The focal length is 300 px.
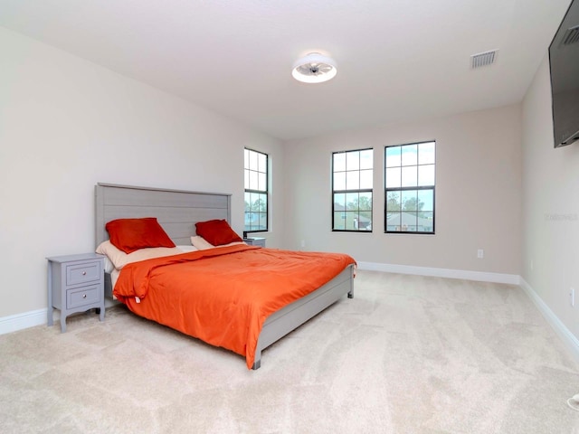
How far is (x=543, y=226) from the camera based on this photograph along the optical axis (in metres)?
3.07

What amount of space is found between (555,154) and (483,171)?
172 centimetres

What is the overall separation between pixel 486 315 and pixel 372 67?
277 centimetres

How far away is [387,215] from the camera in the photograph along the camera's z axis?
516cm

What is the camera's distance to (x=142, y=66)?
10.2 feet

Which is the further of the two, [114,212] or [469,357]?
[114,212]

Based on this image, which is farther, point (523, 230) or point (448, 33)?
point (523, 230)

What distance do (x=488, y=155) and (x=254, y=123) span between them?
3.64 metres

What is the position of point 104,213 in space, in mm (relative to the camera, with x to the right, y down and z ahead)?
(-1932, -33, 3082)

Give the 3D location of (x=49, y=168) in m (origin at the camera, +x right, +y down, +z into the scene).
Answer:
(-2.25, -0.45, 2.76)

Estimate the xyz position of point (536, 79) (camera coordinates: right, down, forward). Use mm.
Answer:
(2738, -1532, 3277)

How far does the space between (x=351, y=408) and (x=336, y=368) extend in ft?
1.28

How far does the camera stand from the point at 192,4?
221cm

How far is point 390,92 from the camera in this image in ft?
12.3

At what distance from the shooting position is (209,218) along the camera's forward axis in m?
4.25

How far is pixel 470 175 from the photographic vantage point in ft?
14.6

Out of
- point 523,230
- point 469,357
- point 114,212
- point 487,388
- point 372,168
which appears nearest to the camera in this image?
point 487,388

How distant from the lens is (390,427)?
141cm

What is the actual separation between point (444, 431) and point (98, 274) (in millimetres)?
2840

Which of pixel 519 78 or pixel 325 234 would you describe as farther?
pixel 325 234

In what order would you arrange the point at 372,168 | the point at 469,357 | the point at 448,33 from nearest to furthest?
the point at 469,357 → the point at 448,33 → the point at 372,168

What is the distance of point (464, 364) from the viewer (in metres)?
1.98

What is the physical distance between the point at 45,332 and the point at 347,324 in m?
2.62
